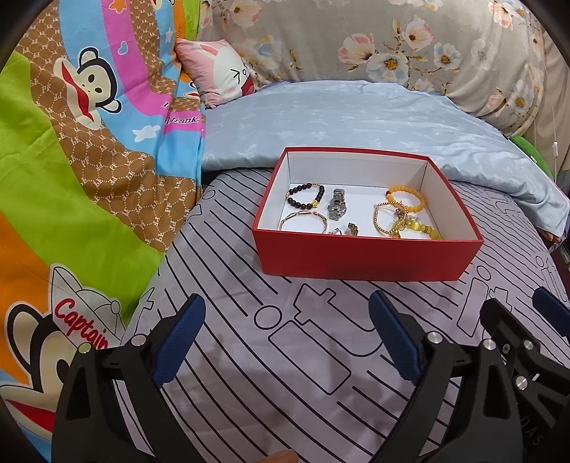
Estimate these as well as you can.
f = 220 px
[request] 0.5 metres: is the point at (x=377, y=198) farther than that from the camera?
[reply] no
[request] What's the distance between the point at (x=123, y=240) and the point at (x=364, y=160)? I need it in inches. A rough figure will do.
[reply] 15 inches
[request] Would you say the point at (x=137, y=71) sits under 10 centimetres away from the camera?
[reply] no
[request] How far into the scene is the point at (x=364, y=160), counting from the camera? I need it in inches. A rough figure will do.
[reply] 12 inches
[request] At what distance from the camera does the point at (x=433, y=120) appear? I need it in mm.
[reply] 537 millimetres
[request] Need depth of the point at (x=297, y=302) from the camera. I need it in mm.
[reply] 204 millimetres
